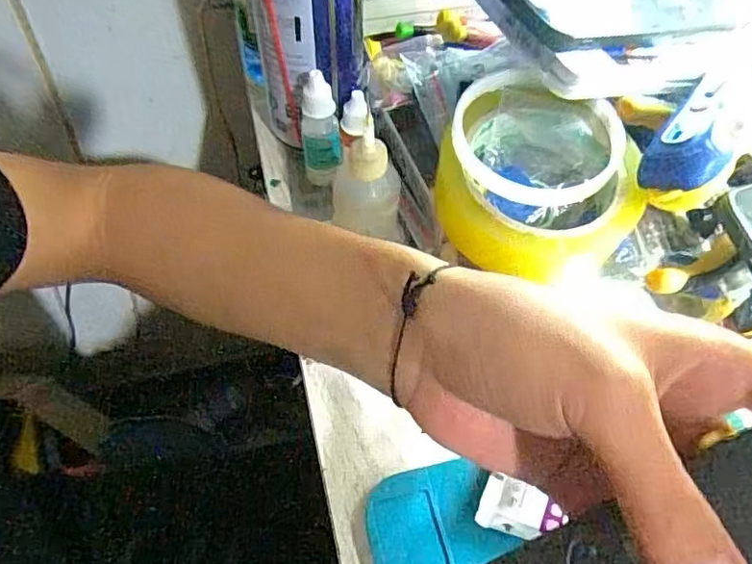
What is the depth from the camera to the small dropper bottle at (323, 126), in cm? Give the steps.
Opposite edges: (312, 69), (326, 185)
True size across the view ≈ 7.1 cm
Size in the image = √((326 - 312)² + (185 - 69)²) = 117 px
Focal length ≈ 580 px
Depth = focal length × true size / size in the image = 580 × 7.1 / 117 = 35.2 cm
